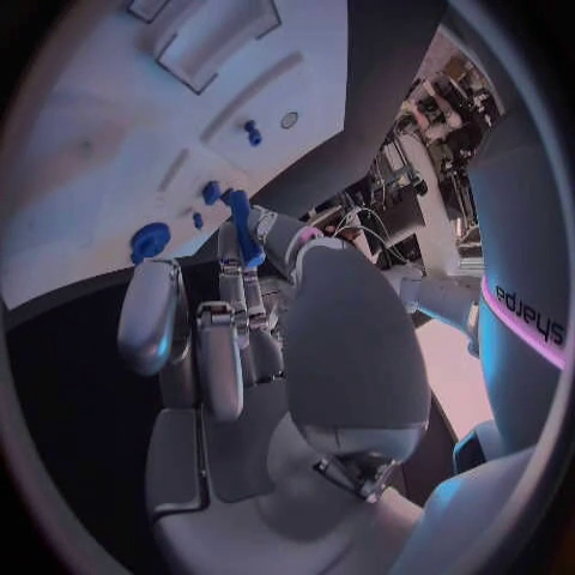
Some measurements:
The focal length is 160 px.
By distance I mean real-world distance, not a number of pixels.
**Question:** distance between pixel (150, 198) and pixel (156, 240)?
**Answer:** approx. 66 mm

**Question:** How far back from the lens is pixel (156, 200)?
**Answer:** approx. 144 mm

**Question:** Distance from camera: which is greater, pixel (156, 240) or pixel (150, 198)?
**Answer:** pixel (156, 240)

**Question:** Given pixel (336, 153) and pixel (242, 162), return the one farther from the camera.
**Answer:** pixel (336, 153)

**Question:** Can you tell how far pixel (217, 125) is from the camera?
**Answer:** approx. 114 mm

